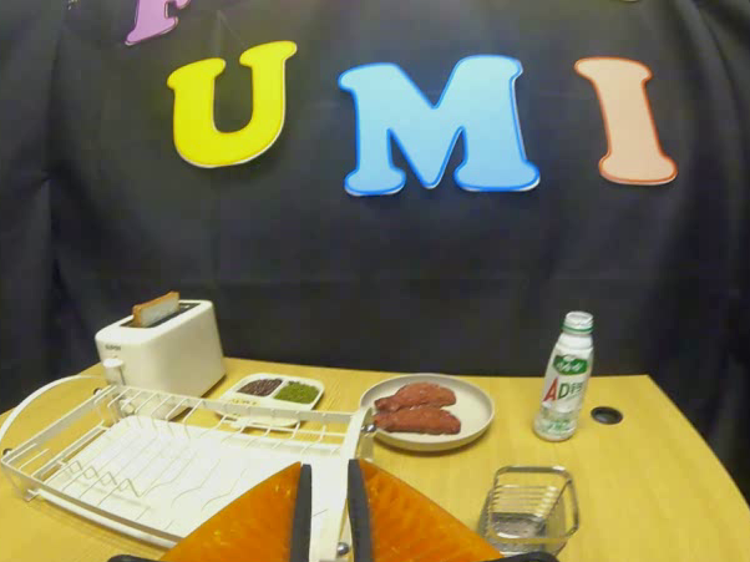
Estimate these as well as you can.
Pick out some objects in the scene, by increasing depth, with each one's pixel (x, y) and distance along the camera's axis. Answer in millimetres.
- metal wire basket: [526, 509], 320 mm
- white plastic bottle: [568, 369], 436 mm
- reddish brown sausage: [437, 420], 530 mm
- white round plate: [474, 408], 569 mm
- reddish brown sausage: [412, 394], 605 mm
- blue letter M: [477, 104], 607 mm
- white toaster: [181, 354], 615 mm
- bread slice: [150, 313], 619 mm
- yellow letter U: [198, 141], 765 mm

